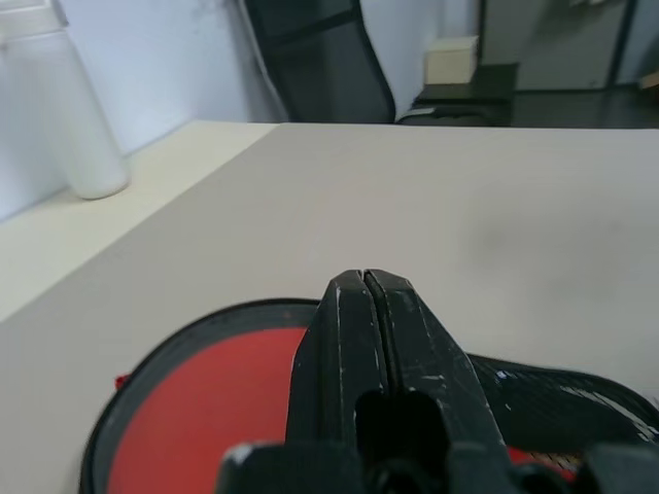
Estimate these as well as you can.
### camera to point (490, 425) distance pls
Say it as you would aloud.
Six centimetres.

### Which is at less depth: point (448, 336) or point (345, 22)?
Point (448, 336).

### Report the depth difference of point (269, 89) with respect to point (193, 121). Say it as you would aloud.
Twenty-three centimetres.

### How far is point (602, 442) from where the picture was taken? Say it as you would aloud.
Seventeen centimetres.

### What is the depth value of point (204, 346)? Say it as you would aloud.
Twenty-five centimetres.

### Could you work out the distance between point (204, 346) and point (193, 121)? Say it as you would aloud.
Sixty-two centimetres.

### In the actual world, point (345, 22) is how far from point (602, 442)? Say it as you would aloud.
One hundred nine centimetres.

